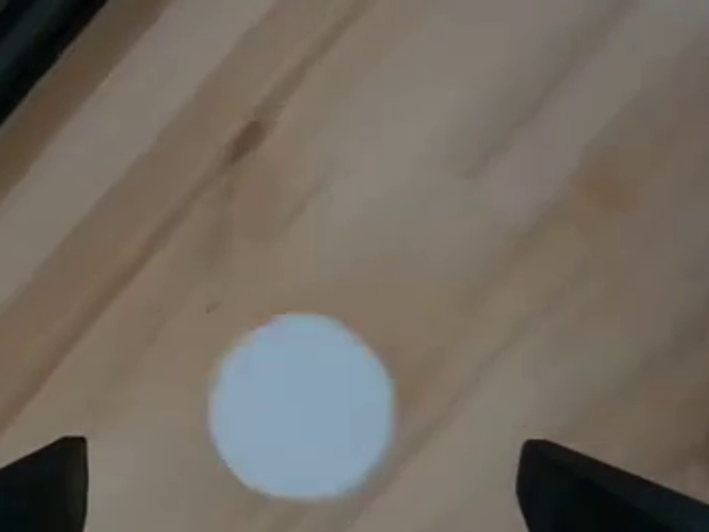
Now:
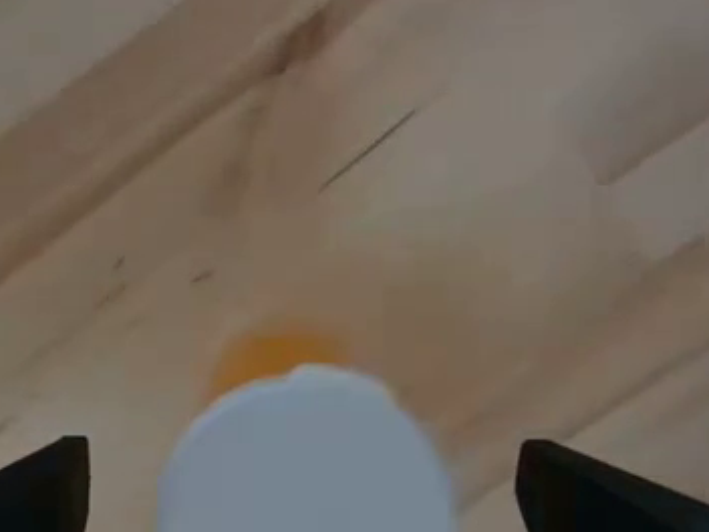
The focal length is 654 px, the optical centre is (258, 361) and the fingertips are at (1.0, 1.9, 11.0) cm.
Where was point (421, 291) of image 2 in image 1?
[364, 282]
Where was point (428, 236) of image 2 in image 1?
[360, 244]
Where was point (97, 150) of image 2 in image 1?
[125, 238]
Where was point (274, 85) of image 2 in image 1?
[234, 171]
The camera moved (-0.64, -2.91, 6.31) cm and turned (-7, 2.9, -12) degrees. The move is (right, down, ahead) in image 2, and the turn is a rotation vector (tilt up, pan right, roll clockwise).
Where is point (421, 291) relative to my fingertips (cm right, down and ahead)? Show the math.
In image 1: (364, 282)
Lens distortion: small
Corrected for the turn = (364, 282) rotated by (7, -2.9, 12) degrees = (355, 222)
Disparity in y = 222 - 291 = -69 px
Pixels from centre = 222 - 361 = -139 px
Depth = (focal length * move down - pixels from centre * move ahead) / disparity = (654 * (-2.91) - (-139) * 6.31) / (-69) = (-1903.14 - (-877.09)) / (-69) = -1026.05 / (-69) = 14.9 cm
Right of the camera = (x - centre x) * depth / focal length = (421 - 258) * 14.9 / 654 = 3.7 cm
Down from the camera = (y - centre y) * depth / focal length = (291 - 361) * 14.9 / 654 = -1.6 cm
From the fingertips = (right, down, depth) - fingertips = (3.7, -1.6, 14.9) - (1.0, 1.9, 11.0) = (2.7, -3.5, 3.9) cm
Between the fingers? no
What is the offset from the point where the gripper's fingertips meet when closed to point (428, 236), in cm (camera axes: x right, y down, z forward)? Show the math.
In image 1: (360, 244)
Lens distortion: small
Corrected for the turn = (360, 244) rotated by (7, -2.9, 12) degrees = (360, 182)
Disparity in x = 360 - 428 = -68 px
Pixels from centre = 360 - 258 = 102 px
Depth = (focal length * move right - pixels from centre * move ahead) / disparity = (654 * (-0.64) - 102 * 6.31) / (-68) = (-418.56 - 643.62) / (-68) = -1062.18 / (-68) = 15.6 cm
Right of the camera = (x - centre x) * depth / focal length = (428 - 258) * 15.6 / 654 = 4.1 cm
Down from the camera = (y - centre y) * depth / focal length = (236 - 361) * 15.6 / 654 = -3.0 cm
From the fingertips = (right, down, depth) - fingertips = (4.1, -3.0, 15.6) - (1.0, 1.9, 11.0) = (3.1, -4.9, 4.6) cm
Between the fingers? no
